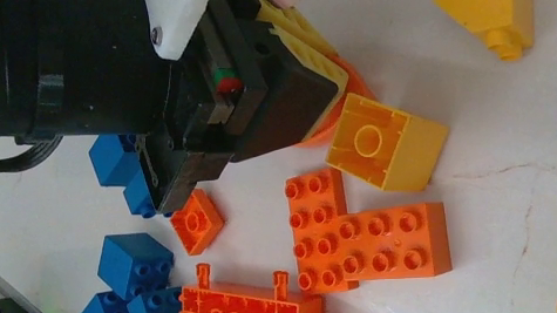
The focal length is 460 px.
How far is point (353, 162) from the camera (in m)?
0.194
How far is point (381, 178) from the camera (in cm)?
18.7
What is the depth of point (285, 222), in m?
0.267
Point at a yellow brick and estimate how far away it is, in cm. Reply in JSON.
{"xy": [381, 148], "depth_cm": 18.4}
